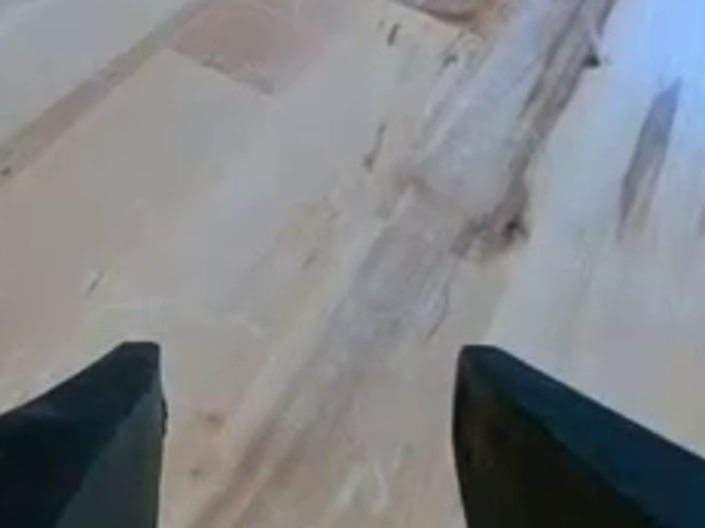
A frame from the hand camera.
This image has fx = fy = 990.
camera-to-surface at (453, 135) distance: 12.8in
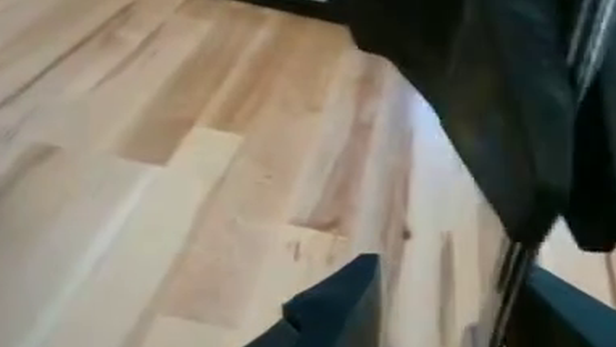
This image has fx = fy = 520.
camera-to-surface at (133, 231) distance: 12.8in
